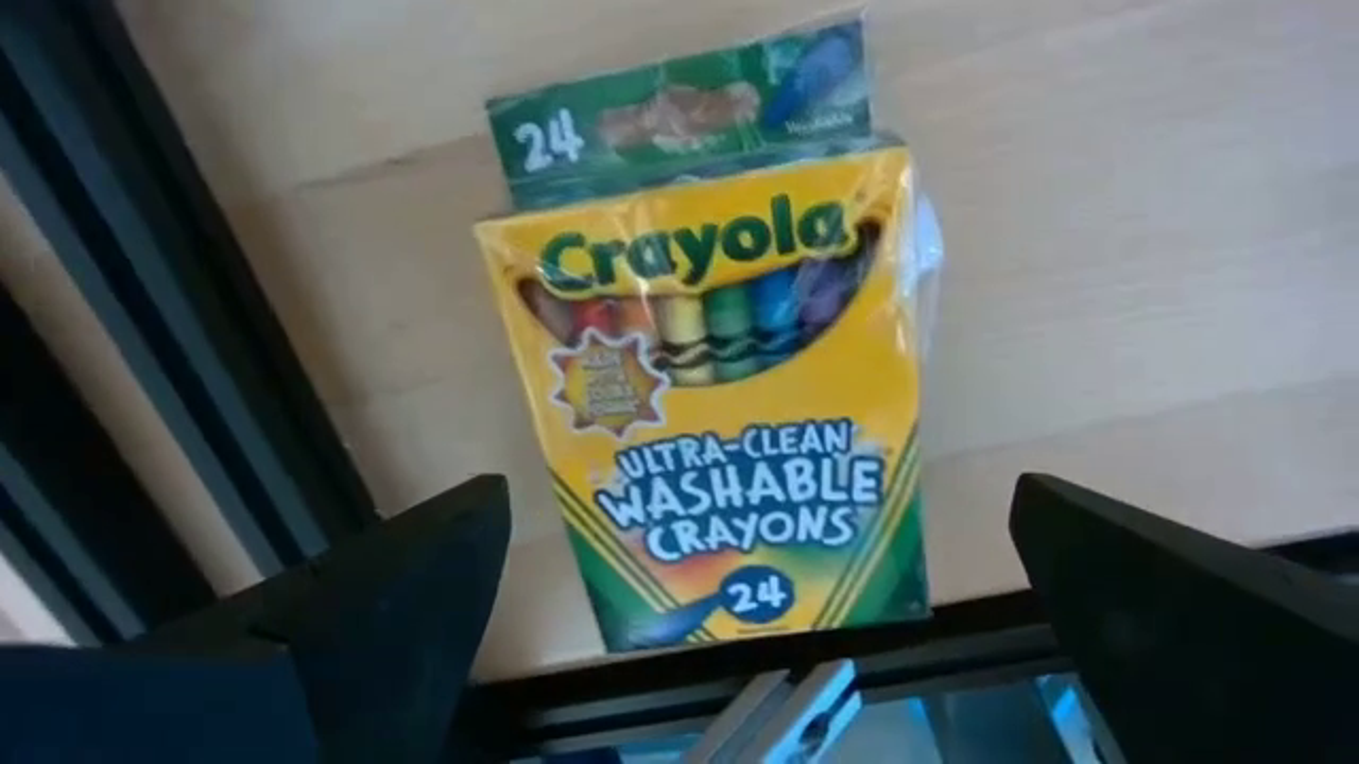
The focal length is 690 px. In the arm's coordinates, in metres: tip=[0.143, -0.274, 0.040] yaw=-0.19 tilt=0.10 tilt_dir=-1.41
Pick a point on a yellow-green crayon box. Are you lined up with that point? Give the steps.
Yellow-green crayon box: pixel (706, 308)
Where the gripper would land: (736, 447)
Gap right in the image ~ -0.005 m
Gap up in the image ~ 0.027 m
Image right, in the arm's axes = (cos(yaw), sin(yaw)) = (cos(-0.19), sin(-0.19)) = (0.982, -0.189)
Image up, in the arm's axes = (-sin(yaw), cos(yaw)) = (0.189, 0.982)
Move = gap right * image right + gap up * image up = -0.005 * (0.982, -0.189) + 0.027 * (0.189, 0.982) = (0.000, 0.027) m
New position = tip + move = (0.143, -0.274) + (0.000, 0.027) = (0.143, -0.247) m
Length of the move = sqrt(0.000**2 + 0.027**2) = 0.027 m
Lined up (within 0.02 m)? 0.027 >= 0.02, so no
